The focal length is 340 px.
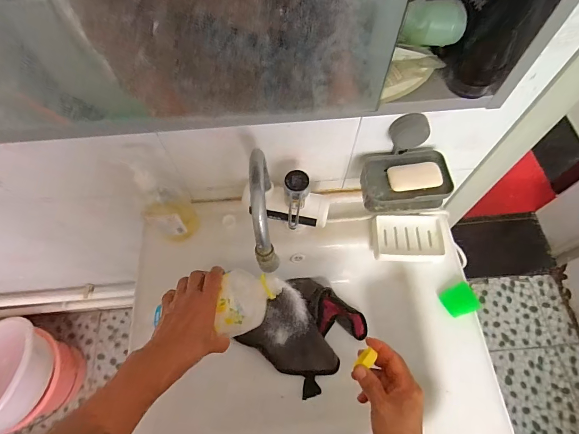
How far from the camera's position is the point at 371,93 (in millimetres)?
281

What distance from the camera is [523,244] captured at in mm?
1607

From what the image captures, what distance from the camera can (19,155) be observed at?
0.579 metres

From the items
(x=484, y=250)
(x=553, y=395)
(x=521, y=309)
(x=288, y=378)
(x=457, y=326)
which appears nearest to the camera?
(x=457, y=326)

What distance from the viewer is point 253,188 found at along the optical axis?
40.2 cm

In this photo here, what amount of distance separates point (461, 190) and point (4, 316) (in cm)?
145.5

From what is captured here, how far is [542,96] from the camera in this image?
1.613ft

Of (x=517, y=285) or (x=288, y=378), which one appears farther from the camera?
(x=517, y=285)

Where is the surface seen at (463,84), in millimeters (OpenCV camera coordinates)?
(160, -121, 312)

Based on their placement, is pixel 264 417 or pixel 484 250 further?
pixel 484 250

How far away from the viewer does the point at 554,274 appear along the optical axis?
144.1 cm

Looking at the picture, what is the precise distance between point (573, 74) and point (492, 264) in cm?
148.7

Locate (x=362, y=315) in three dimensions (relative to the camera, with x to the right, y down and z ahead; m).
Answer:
(0.152, 0.205, 0.705)

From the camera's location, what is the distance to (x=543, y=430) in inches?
47.52

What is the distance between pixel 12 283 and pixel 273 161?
3.353ft

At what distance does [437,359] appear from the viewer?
575 mm

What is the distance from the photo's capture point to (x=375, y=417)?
1.327 ft

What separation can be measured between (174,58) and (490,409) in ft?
2.104

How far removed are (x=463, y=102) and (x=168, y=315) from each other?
1.317 ft

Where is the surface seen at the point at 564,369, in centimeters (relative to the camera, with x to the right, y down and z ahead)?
(103.5, 57.6, 127.9)

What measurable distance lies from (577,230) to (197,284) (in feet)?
5.219

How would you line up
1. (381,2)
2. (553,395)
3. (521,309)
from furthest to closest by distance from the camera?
(521,309) → (553,395) → (381,2)
